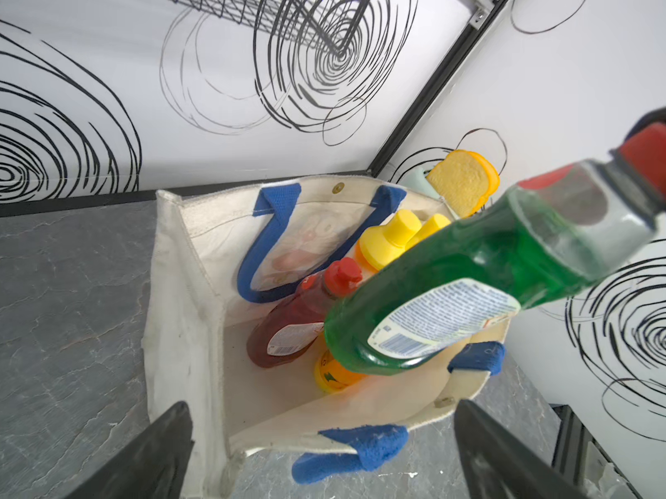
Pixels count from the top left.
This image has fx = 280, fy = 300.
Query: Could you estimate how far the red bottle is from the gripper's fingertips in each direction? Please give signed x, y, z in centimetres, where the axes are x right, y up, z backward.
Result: (-4.5, -3.9, -21.5)
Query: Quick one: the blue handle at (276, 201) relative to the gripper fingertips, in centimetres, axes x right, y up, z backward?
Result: (-3.4, 8.6, -11.4)
